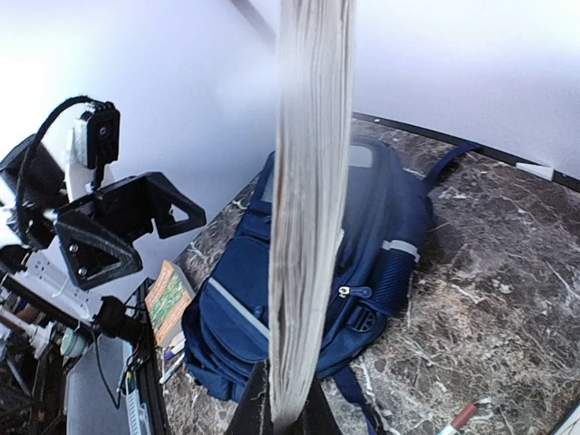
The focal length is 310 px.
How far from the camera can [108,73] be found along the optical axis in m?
0.610

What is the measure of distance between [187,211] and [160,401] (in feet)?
1.494

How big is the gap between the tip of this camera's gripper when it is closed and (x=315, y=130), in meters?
0.079

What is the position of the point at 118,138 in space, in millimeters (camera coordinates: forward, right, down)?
(234, -139, -68)

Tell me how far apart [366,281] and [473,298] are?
5.27 inches

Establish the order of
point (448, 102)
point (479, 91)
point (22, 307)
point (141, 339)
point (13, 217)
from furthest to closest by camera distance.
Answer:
1. point (22, 307)
2. point (141, 339)
3. point (448, 102)
4. point (479, 91)
5. point (13, 217)

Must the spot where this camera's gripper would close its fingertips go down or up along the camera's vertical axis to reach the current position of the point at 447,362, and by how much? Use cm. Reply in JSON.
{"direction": "down", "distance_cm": 10.6}

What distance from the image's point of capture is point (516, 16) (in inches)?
8.48

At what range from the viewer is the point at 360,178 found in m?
0.402

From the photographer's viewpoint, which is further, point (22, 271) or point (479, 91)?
point (22, 271)

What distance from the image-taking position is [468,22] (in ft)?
0.907

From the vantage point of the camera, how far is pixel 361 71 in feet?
1.834

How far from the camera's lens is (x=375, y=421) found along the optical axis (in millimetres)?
285

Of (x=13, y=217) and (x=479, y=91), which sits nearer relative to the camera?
(x=13, y=217)

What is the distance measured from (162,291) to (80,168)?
52.8 cm

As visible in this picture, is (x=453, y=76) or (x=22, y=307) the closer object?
(x=453, y=76)

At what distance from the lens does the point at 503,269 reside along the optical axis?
29.9 centimetres

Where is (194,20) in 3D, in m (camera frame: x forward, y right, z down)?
(0.646, -0.217, -0.492)

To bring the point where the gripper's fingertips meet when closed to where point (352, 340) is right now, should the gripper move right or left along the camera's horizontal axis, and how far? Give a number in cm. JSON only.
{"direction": "right", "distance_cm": 8.3}

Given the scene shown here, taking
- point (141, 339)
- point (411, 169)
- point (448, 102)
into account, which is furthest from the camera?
point (141, 339)

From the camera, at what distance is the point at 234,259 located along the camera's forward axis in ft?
1.721

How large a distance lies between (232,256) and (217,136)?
0.399 meters

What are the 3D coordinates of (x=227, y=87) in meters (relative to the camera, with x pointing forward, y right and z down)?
(0.756, -0.140, -0.341)

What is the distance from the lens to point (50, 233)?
0.950ft

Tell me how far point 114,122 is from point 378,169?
31.4 cm

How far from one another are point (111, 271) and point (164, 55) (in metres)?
0.643

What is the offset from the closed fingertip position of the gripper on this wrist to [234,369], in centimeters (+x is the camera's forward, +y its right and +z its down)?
(29.6, -6.5, 15.6)
